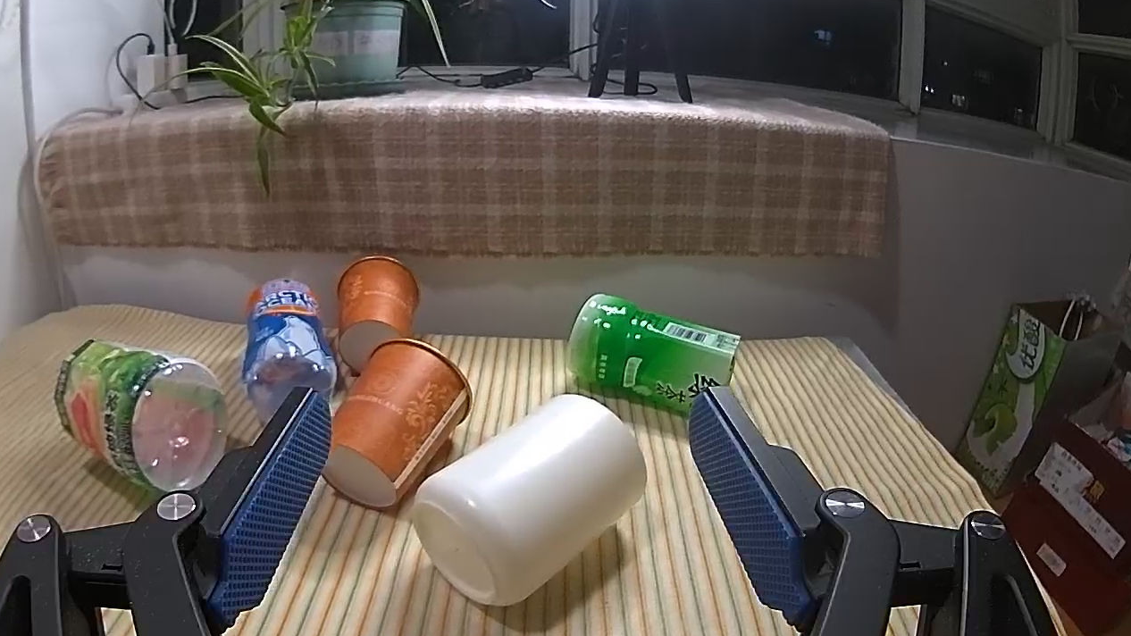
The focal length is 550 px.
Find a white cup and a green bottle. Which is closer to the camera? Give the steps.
White cup: at (498, 520), depth ≈ 19.9 cm
Green bottle: at (627, 351), depth ≈ 36.5 cm
Compare the depths: 19.9 < 36.5
Answer: white cup
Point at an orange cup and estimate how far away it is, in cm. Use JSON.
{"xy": [409, 399], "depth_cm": 29.0}
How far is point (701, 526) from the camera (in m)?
0.263
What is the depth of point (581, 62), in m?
1.148
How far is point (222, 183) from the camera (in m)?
0.474
